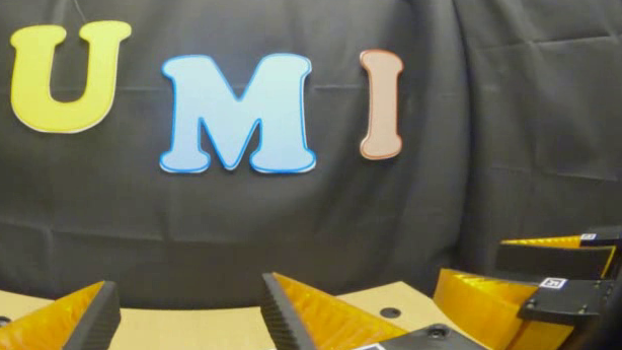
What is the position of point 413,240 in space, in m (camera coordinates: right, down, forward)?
(0.393, 0.270, 1.136)

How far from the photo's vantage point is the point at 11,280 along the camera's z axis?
0.58 metres

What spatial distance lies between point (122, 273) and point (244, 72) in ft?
2.35

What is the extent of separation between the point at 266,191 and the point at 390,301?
52.2 cm

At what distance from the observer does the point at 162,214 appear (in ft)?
2.54

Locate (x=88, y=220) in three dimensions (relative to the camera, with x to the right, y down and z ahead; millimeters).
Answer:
(-553, 152, 684)

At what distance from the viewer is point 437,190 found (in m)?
1.15

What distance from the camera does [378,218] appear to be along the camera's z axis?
1.04 meters

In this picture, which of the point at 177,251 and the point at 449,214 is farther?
the point at 449,214

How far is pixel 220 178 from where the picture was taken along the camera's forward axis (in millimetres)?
828

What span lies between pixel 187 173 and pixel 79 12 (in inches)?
23.75

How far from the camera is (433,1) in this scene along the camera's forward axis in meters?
1.04

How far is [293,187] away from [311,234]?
0.17 m

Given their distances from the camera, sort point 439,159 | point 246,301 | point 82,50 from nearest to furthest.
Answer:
point 82,50 → point 246,301 → point 439,159

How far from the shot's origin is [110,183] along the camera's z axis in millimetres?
703

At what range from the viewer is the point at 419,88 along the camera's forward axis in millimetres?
1076

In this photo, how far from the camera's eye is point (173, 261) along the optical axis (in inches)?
31.49

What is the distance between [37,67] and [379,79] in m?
1.00

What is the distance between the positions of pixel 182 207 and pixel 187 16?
59.8 cm

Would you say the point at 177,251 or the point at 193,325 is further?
the point at 177,251

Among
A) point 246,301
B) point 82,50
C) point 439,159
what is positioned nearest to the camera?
point 82,50

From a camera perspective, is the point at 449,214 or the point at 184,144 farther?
the point at 449,214

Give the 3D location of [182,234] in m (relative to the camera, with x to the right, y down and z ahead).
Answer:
(-0.329, 0.188, 0.803)
